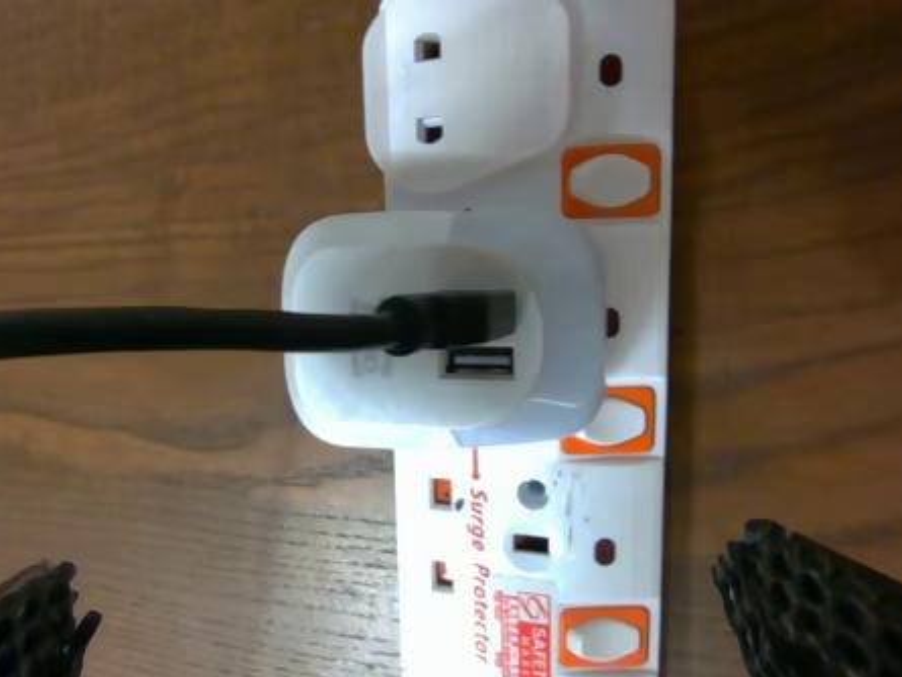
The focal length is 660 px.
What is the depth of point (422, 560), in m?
0.172
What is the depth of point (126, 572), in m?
0.245
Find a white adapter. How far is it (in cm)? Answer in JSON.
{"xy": [505, 392], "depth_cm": 12.4}
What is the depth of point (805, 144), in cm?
15.0
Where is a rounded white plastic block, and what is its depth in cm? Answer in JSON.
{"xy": [465, 57], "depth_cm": 14.7}
